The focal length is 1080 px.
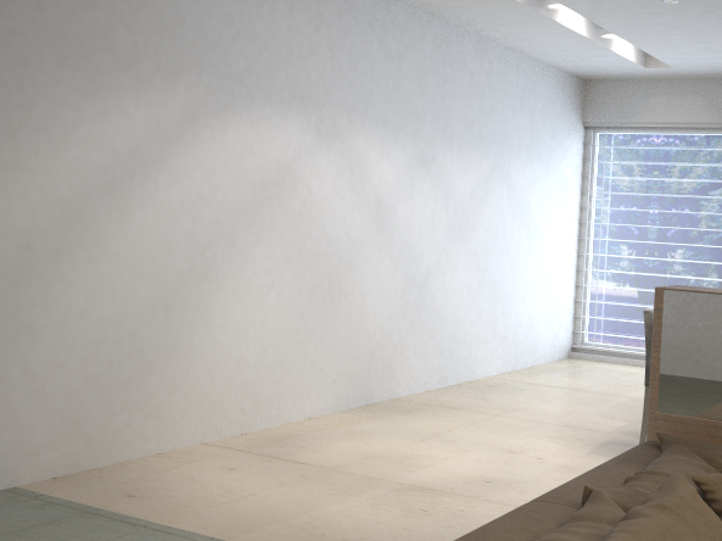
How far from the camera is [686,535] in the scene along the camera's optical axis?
1.75m

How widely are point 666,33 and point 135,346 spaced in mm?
4271

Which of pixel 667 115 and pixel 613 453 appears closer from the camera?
pixel 613 453

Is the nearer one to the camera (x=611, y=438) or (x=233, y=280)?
(x=233, y=280)

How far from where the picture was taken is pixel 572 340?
9.73 metres

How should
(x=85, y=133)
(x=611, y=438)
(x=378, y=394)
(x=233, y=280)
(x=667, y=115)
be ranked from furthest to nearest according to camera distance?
(x=667, y=115) > (x=378, y=394) > (x=611, y=438) > (x=233, y=280) > (x=85, y=133)

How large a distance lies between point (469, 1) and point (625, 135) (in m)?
3.51

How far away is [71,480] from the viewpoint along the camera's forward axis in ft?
14.7

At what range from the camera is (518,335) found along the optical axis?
8.63 metres

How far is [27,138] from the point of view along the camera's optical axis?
4217 millimetres

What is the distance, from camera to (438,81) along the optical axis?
7142 mm

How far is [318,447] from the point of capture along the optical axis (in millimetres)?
5360

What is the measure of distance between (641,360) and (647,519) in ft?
25.9

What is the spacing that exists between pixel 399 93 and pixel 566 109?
116 inches

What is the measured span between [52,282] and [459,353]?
3896 millimetres

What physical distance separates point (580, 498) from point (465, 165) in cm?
562

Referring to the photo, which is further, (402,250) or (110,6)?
(402,250)

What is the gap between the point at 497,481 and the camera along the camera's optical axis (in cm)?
487

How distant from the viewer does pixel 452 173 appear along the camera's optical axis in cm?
742

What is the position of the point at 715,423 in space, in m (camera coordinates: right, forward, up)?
(0.89, 2.71, -0.38)

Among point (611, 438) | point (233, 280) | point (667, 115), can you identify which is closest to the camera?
point (233, 280)

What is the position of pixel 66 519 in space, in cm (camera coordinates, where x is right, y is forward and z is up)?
(-105, 393, -89)

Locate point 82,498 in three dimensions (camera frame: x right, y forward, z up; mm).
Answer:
(-1068, 4214, -871)
